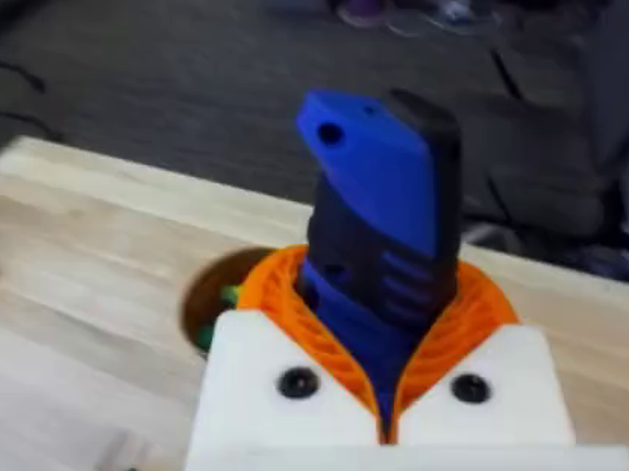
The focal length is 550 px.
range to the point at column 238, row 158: 2.4 meters.
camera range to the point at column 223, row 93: 2.8 meters.
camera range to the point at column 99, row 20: 3.6 meters.
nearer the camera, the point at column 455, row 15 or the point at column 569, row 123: The point at column 569, row 123.
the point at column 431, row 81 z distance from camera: 2.6 meters.
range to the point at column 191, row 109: 2.7 meters.
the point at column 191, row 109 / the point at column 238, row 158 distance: 0.5 meters.
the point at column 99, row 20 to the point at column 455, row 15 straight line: 2.2 meters.
